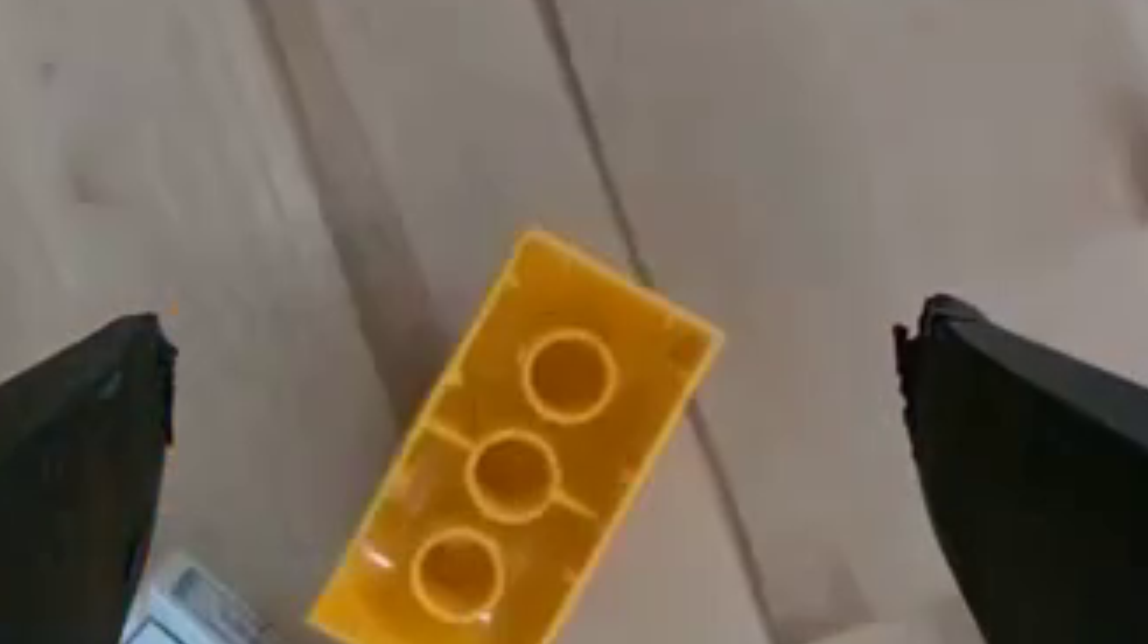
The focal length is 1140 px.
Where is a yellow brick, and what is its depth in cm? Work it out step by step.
Position in the image: (579, 365)
Edges: (418, 421), (609, 530)
Size in pixels = √((609 − 418)² + (530 − 421)²) = 220 px
Real size ≈ 3.1 cm
Distance = focal length × real size / size in pixels = 1140 × 3.1 / 220 = 16.1 cm
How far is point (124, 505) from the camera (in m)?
0.093
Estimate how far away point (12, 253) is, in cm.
18.4
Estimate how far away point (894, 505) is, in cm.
18.0
